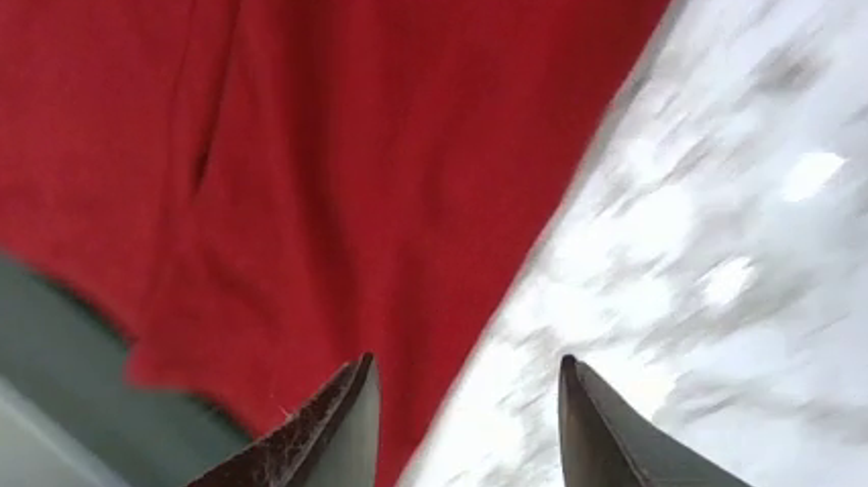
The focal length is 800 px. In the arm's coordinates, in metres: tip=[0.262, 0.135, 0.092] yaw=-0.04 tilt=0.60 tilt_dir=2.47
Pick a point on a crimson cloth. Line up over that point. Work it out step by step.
Crimson cloth: at (302, 33)
Going straight down, the gripper lands at: (616, 210)
Gap right in the image ≈ -0.096 m
Gap up in the image ≈ 0.037 m
Image right, in the arm's axes = (cos(yaw), sin(yaw)) = (cos(-0.04), sin(-0.04)) = (0.999, -0.040)
Image up, in the arm's axes = (-sin(yaw), cos(yaw)) = (0.040, 0.999)
Move = gap right * image right + gap up * image up = -0.096 * (0.999, -0.040) + 0.037 * (0.040, 0.999) = (-0.094, 0.041) m
Target = tip + move = (0.262, 0.135) + (-0.094, 0.041) = (0.168, 0.176) m
Distance to move = sqrt((-0.094)^2 + 0.041^2) = 0.103 m
Lined up to begin with (within 0.02 m)? 0.103 >= 0.02, so no
